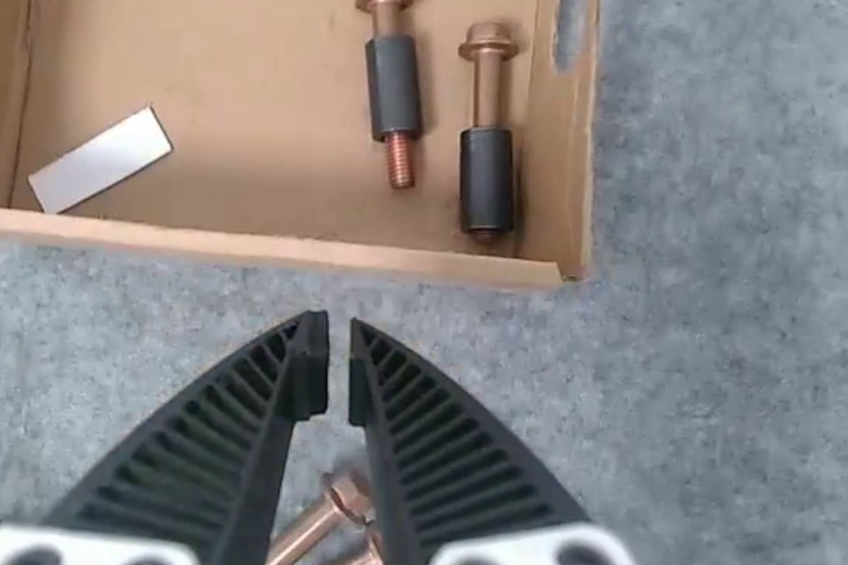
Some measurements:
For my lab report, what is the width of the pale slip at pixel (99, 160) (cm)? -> 1.8
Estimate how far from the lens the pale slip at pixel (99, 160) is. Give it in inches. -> 9.5
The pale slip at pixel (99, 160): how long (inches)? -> 2.0
